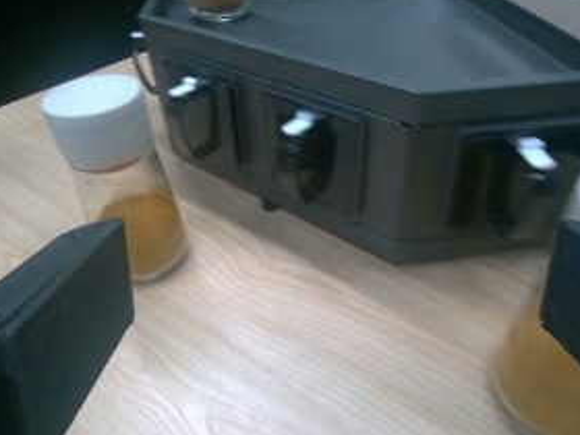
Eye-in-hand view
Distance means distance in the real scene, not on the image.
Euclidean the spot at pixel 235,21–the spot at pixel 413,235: 25.2 cm.
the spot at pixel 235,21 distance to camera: 40.0 cm.
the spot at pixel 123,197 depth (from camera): 29.2 cm.
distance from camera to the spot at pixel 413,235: 29.4 cm.
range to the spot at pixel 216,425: 25.8 cm.
